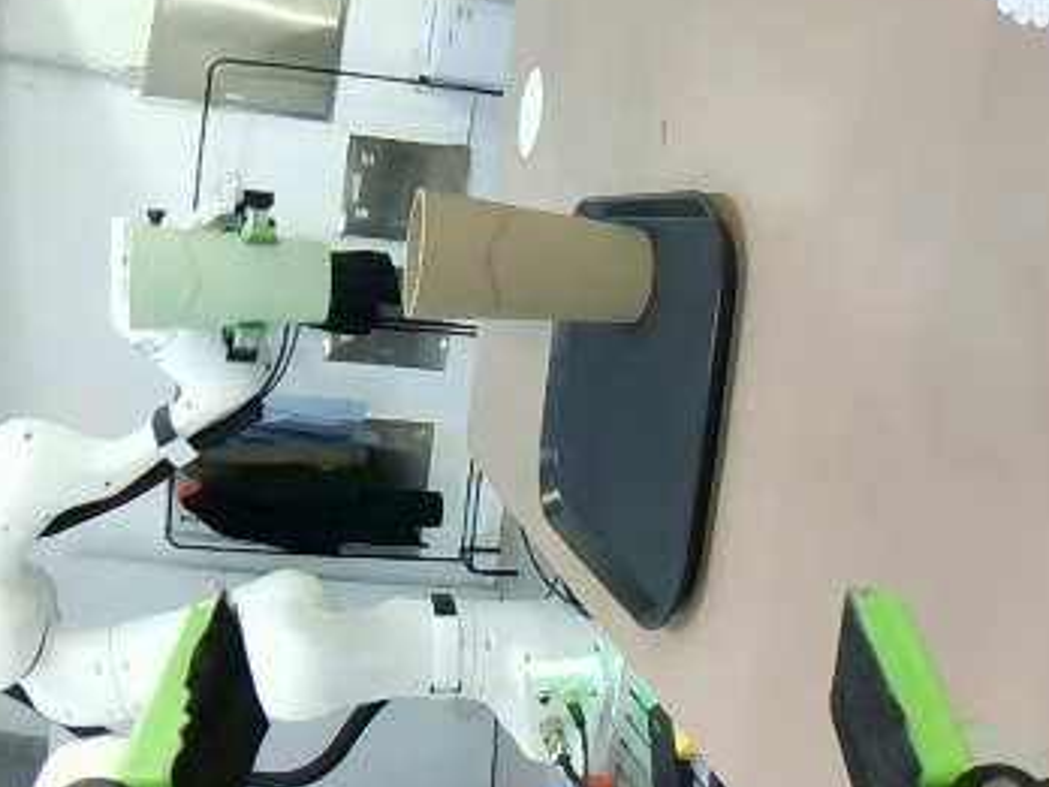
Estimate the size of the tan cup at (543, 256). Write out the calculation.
Physical size ≈ 16.1 cm
Edge pixels: (408, 254), (652, 259)
Apparent size = √((652 − 408)² + (259 − 254)²) = 244 px
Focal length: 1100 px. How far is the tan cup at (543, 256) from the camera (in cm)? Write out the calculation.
Distance = focal length × physical size / apparent size = 1100 × 16.1 / 244 = 72.6 cm
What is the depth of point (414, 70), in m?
4.554
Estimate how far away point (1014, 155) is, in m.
0.364
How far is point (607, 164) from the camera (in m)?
0.858
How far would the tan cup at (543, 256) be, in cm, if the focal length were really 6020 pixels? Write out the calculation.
Distance = focal length × physical size / apparent size = 6020 × 16.1 / 244 = 397.2 cm
